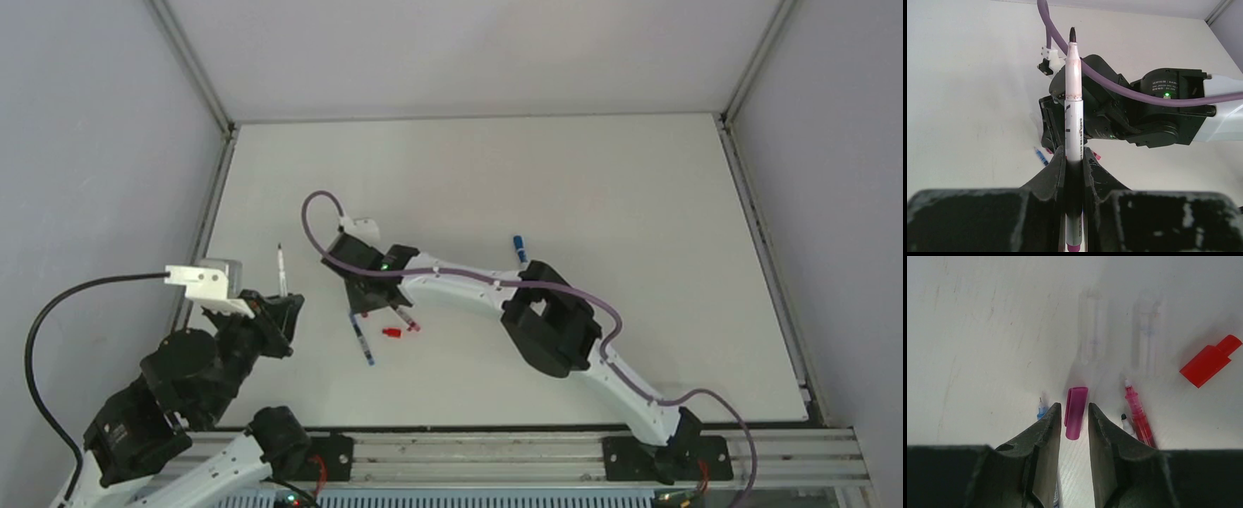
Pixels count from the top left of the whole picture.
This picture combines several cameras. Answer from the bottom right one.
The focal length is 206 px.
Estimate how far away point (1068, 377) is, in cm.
15.1
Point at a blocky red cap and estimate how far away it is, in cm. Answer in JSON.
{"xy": [1210, 360], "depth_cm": 12.0}
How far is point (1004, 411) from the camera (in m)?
0.171
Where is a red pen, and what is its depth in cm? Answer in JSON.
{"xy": [1138, 413], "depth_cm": 14.1}
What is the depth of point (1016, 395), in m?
0.165
